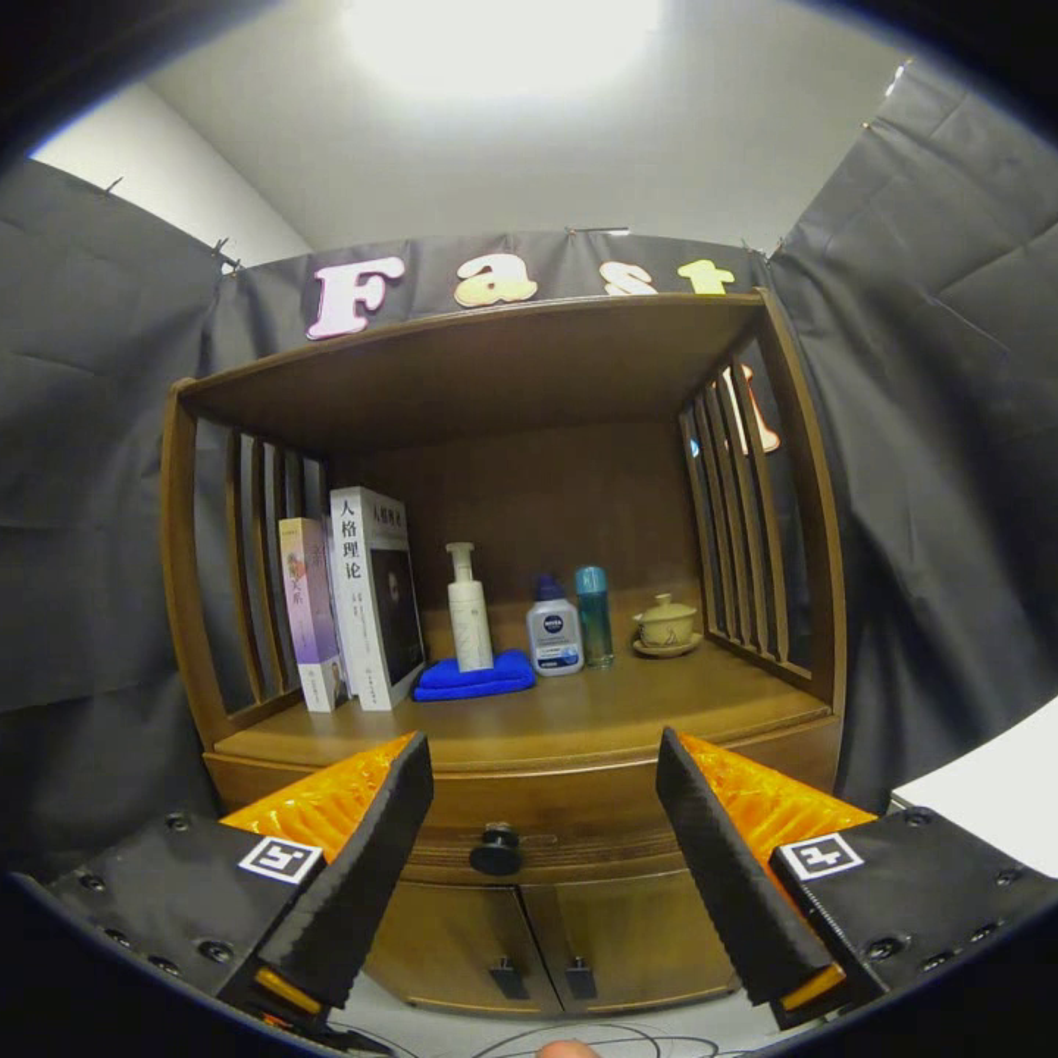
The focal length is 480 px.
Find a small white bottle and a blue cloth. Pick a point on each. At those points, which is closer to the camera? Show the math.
Small white bottle: at (465, 589), depth ≈ 55.5 cm
Blue cloth: at (445, 685), depth ≈ 48.5 cm
Depths: 48.5 < 55.5
Answer: blue cloth
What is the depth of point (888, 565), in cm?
87.9
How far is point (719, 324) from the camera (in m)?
0.375
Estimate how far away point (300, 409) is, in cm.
44.2
